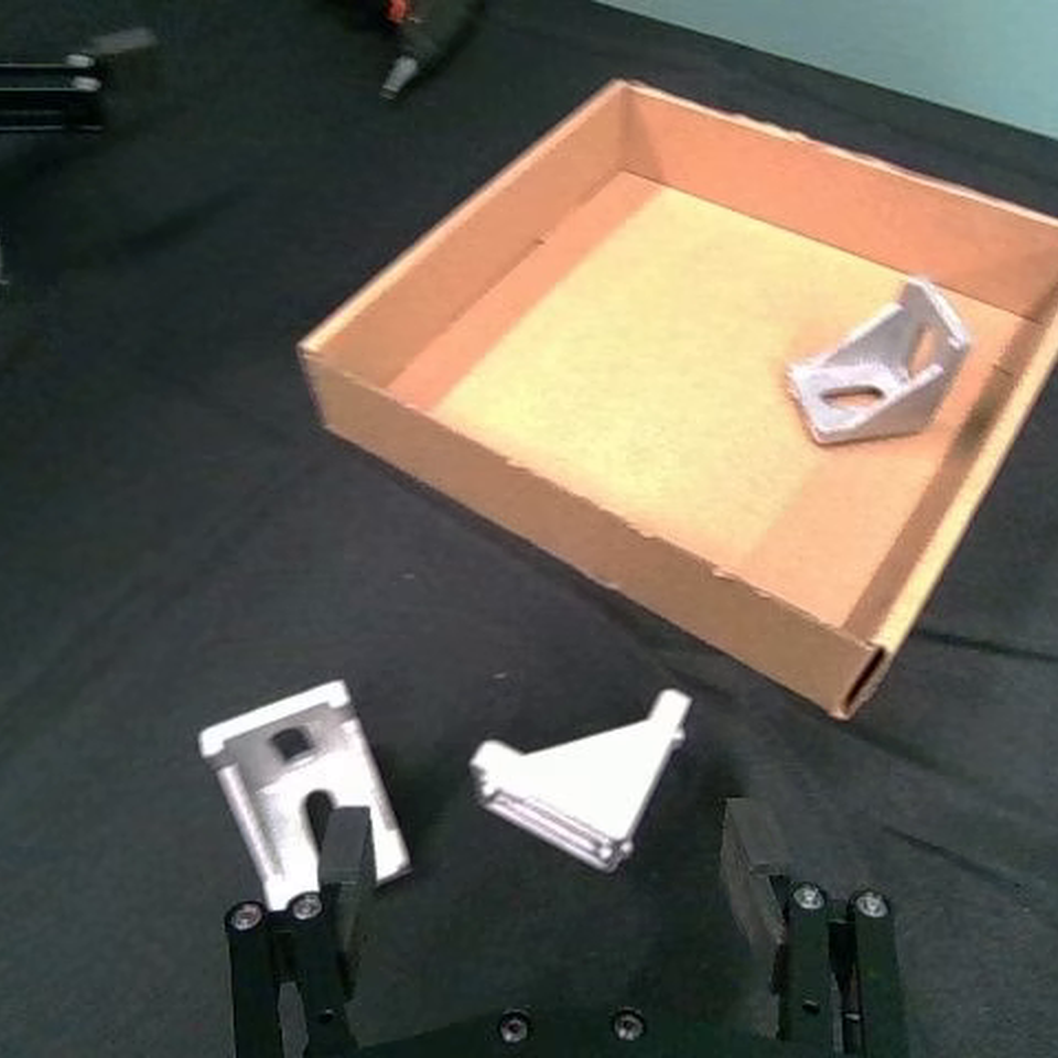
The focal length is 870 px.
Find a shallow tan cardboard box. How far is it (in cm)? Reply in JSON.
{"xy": [552, 514], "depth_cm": 25.9}
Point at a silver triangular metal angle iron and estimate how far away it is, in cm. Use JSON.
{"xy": [585, 781], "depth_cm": 20.2}
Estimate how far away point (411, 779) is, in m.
0.239
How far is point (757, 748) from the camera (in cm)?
23.9
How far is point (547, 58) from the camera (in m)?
0.460
